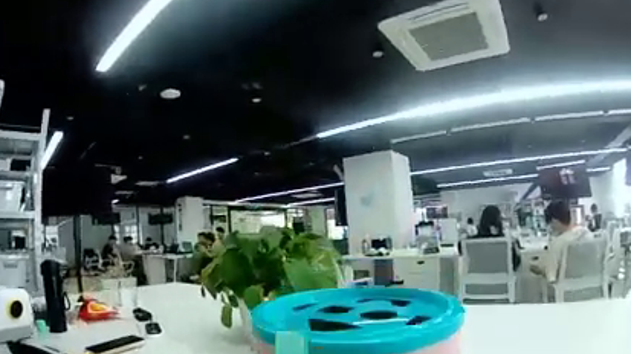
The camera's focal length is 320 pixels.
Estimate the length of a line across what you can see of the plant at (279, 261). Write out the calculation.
Actual span ≈ 34.2 cm
Opposite edges: (202, 291), (329, 243)
Span in the image = √((329 − 202)² + (291 − 243)²) = 136 px
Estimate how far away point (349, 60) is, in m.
2.810
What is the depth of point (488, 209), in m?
2.461
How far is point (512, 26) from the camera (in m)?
1.877
